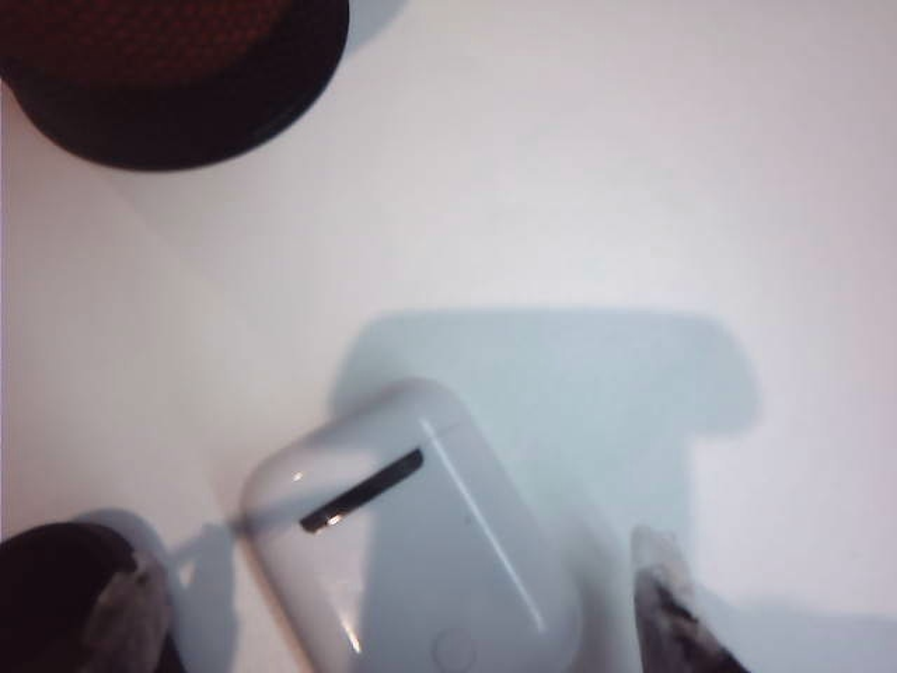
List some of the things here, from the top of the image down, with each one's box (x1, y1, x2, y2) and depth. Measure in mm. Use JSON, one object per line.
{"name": "black round object", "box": [0, 0, 349, 170], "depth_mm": 143}
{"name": "black round container", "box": [0, 0, 349, 170], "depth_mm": 132}
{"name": "white earbud case", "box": [244, 380, 582, 673], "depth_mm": 108}

